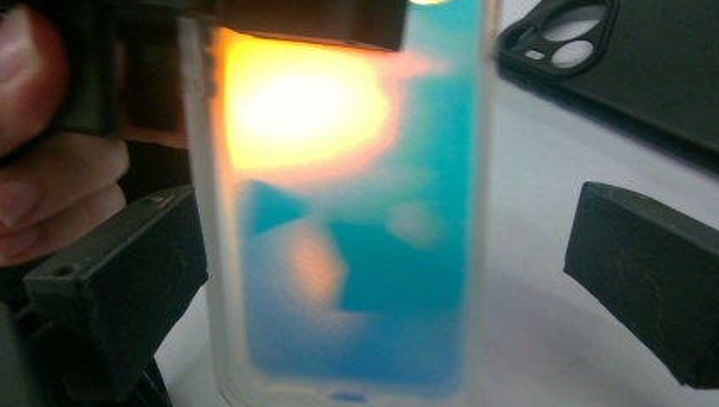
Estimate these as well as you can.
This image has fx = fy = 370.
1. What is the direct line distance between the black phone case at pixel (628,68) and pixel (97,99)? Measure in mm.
193 millimeters
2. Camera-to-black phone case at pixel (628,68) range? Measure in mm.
157 millimeters
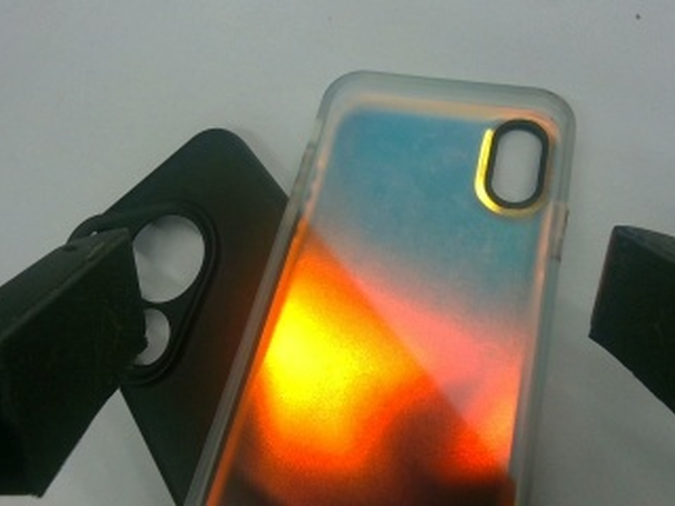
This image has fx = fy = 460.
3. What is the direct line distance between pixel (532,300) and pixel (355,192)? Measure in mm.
61 millimeters
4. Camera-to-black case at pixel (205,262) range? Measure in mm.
144 millimeters
